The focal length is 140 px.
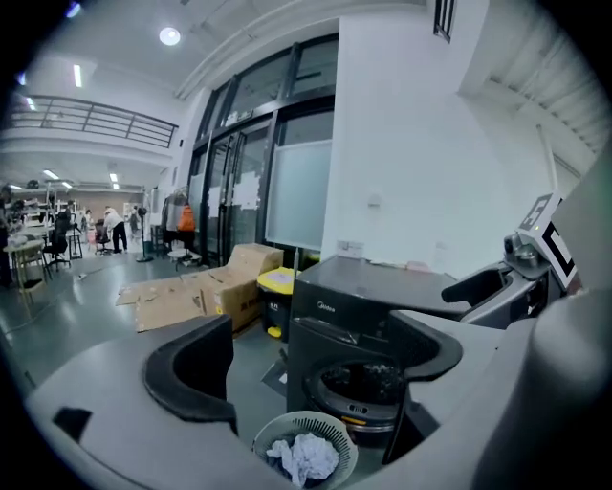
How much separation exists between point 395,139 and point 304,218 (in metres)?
1.152

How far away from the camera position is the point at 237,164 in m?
1.981

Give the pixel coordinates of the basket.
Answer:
[330,433]

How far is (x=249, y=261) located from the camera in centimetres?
132.1

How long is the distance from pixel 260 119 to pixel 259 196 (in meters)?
1.251

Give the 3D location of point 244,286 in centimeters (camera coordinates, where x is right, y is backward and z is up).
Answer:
(-52.1, -108.2, -34.6)

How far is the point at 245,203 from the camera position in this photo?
1.946 meters

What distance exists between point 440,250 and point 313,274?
61.0cm

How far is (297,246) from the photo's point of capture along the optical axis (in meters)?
1.691

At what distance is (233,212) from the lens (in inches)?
82.00

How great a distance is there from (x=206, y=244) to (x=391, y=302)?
3.208 metres

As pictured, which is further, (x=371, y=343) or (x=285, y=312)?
(x=285, y=312)

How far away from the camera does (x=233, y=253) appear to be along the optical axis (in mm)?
1440

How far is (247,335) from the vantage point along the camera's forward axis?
42.71 inches

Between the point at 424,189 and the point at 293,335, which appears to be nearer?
the point at 293,335

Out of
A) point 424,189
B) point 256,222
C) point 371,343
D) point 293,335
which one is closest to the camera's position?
point 371,343

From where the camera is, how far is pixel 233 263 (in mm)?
1380

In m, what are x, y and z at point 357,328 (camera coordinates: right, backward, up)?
(0.112, -0.301, -0.199)
